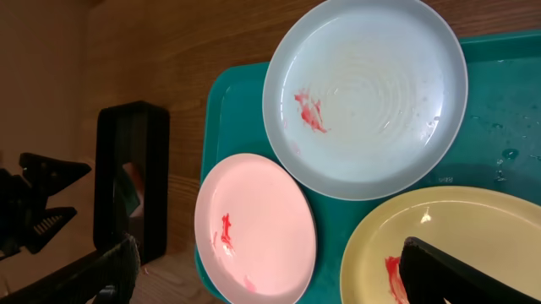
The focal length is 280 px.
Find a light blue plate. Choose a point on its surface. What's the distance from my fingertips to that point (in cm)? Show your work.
Where the fingertips would meet: at (267, 251), depth ≈ 9.5 cm
Light blue plate: at (371, 93), depth ≈ 25.4 cm
Forward = object depth - fingertip depth = 25.4 - 9.5 = 15.9 cm
Right of the fingertips ≈ 9.6 cm
Down from the fingertips ≈ -8.8 cm
Total distance = √(forward² + right² + down²) = √(15.9² + 9.6² + (-8.8)²) = 20.6 cm
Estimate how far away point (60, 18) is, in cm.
66.4
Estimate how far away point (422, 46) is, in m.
0.224
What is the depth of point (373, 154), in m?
0.253
